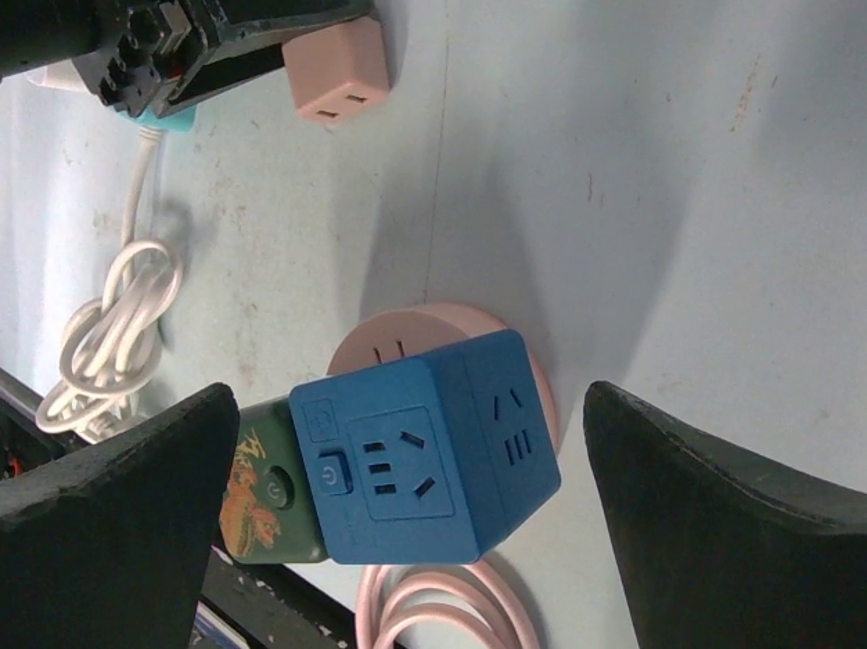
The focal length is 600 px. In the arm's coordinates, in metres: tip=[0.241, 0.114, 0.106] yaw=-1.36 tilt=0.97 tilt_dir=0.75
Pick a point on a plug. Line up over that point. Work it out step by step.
Plug: at (334, 58)
Spot straight below the gripper: (457, 378)
Gap right in the picture ≈ -0.091 m
Gap up in the picture ≈ 0.118 m
Picture right, in the arm's axes = (cos(yaw), sin(yaw)) = (cos(-1.36), sin(-1.36)) = (0.209, -0.978)
Picture up, in the arm's axes = (-sin(yaw), cos(yaw)) = (0.978, 0.209)
Move = gap right * picture right + gap up * picture up = -0.091 * (0.209, -0.978) + 0.118 * (0.978, 0.209) = (0.096, 0.114) m
Goal = tip + move = (0.241, 0.114) + (0.096, 0.114) = (0.337, 0.228) m
Length of the move = sqrt(0.096^2 + 0.114^2) = 0.149 m
Lined up before the move (within 0.02 m)? 0.149 >= 0.02, so no
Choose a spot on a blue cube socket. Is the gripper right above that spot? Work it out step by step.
Blue cube socket: at (428, 453)
Spot straight below the gripper: (457, 378)
Gap right in the picture ≈ -0.004 m
Gap up in the picture ≈ -0.020 m
Picture right, in the arm's axes = (cos(yaw), sin(yaw)) = (cos(-1.36), sin(-1.36)) = (0.209, -0.978)
Picture up, in the arm's axes = (-sin(yaw), cos(yaw)) = (0.978, 0.209)
Move = gap right * picture right + gap up * picture up = -0.004 * (0.209, -0.978) + (-0.020) * (0.978, 0.209) = (-0.020, 0.000) m
Goal = tip + move = (0.241, 0.114) + (-0.020, 0.000) = (0.221, 0.114) m
Length of the move = sqrt((-0.020)^2 + 0.000^2) = 0.02000 m
Lined up (within 0.02 m)? 0.02000 >= 0.02, so no
